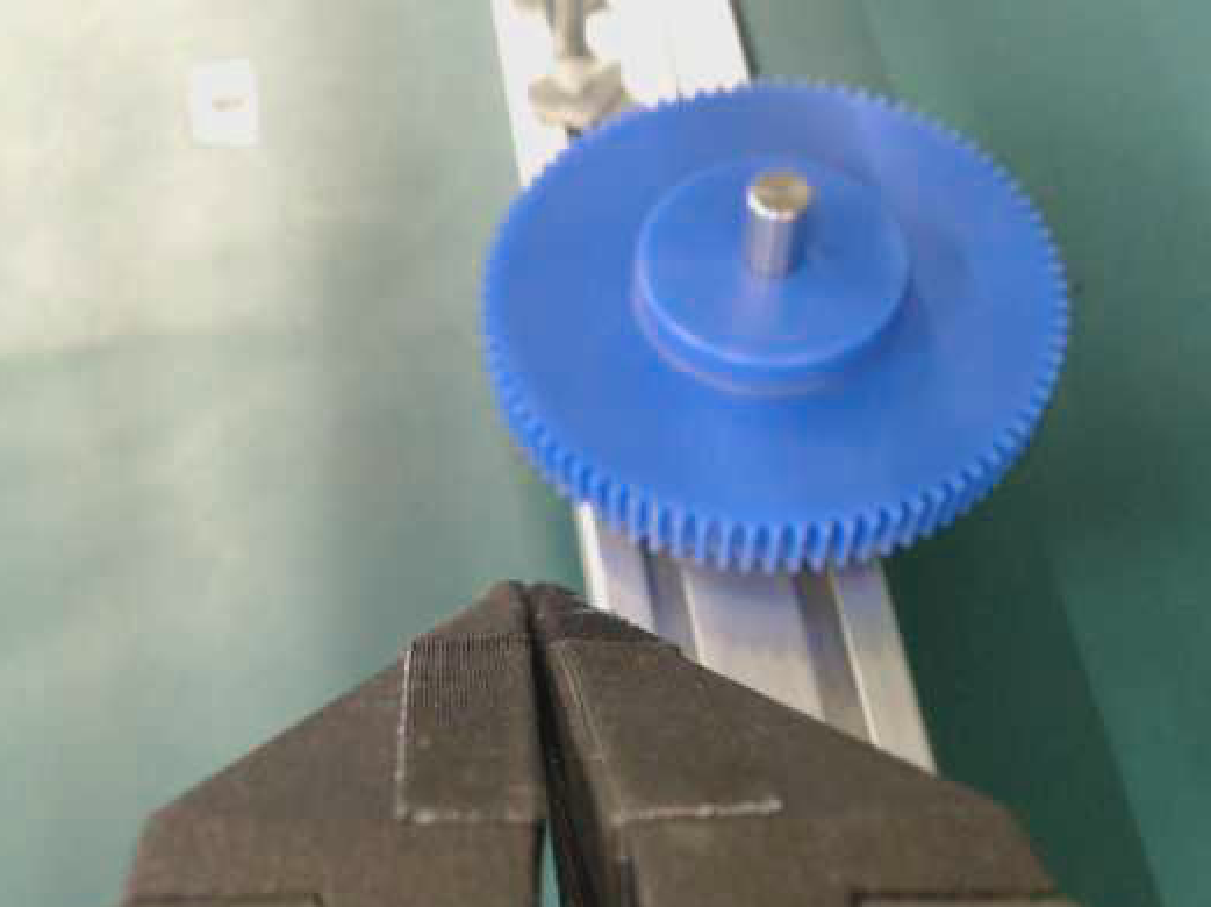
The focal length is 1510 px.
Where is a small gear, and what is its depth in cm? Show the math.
Pixel: (754, 417)
Endpoints: (498, 395), (1059, 263)
Span in the image = √((1059 - 498)² + (395 - 263)²) = 576 px
Real span ≈ 11.8 cm
Depth = focal length × real span / span in the image = 1510 × 11.8 / 576 = 30.9 cm
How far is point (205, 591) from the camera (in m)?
0.35
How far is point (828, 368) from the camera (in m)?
0.29
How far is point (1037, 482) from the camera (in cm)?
34.5
